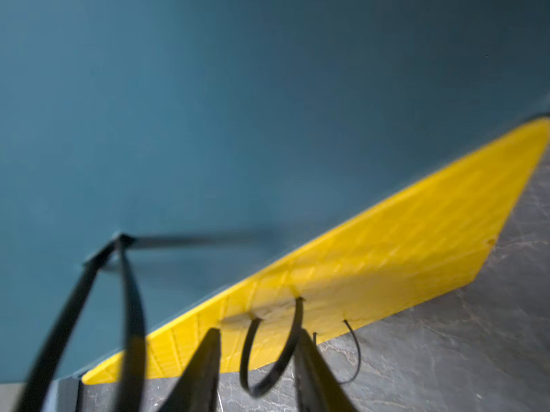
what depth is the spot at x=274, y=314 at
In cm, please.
10.2
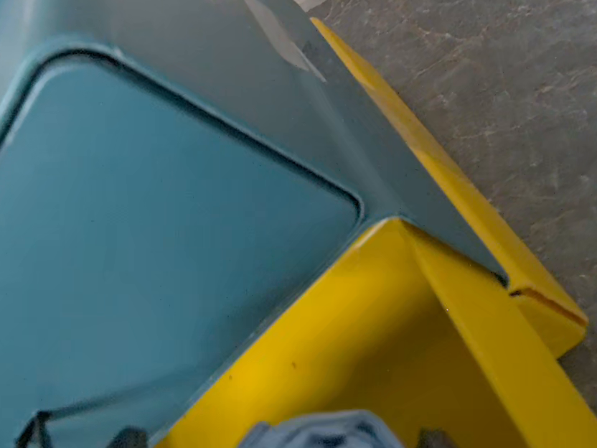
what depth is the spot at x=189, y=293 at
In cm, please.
10.9
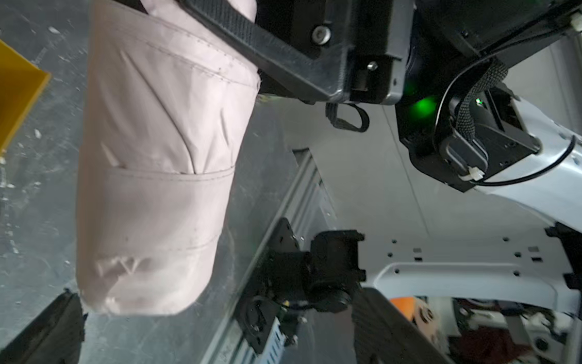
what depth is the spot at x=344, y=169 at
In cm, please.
82.5
